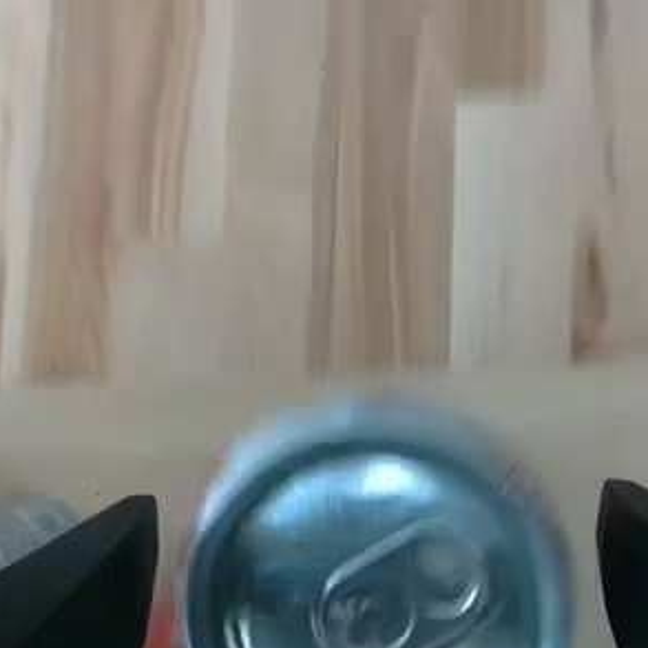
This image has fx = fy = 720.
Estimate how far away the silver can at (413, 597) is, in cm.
10.4
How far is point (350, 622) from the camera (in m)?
0.105
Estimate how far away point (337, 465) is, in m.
0.106
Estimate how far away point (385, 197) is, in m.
0.274
